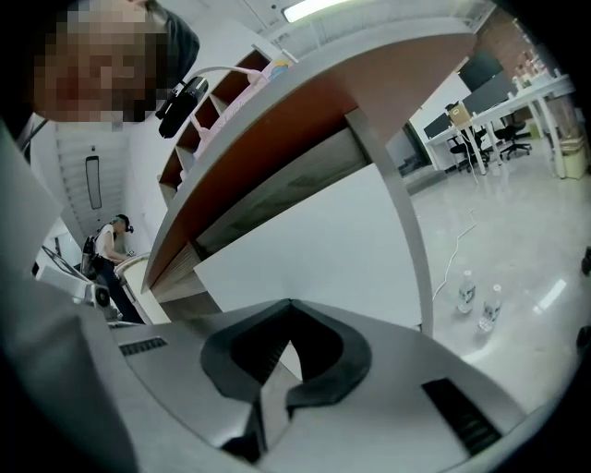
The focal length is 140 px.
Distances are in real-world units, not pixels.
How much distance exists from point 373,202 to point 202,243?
0.624 feet

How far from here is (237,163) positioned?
7.0 cm

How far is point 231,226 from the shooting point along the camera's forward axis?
13.6cm

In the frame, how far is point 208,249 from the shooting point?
164 millimetres

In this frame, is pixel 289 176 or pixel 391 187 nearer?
pixel 391 187

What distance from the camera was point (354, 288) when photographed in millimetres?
95

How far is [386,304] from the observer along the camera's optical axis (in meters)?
0.072

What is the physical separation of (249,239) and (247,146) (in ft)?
0.243

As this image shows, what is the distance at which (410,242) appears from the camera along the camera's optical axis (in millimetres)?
70

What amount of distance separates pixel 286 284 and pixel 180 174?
2.706ft

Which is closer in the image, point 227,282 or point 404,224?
point 404,224

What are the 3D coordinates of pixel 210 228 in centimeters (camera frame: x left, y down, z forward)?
(9.7, -0.5, 14.3)

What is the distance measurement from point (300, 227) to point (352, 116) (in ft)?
0.258

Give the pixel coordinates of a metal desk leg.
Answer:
[406, 222]

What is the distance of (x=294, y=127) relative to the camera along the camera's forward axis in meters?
0.062

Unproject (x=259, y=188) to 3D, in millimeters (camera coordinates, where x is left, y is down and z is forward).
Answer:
(29, -36, 109)

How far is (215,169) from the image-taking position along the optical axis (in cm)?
6.3

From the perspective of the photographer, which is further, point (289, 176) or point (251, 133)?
point (289, 176)
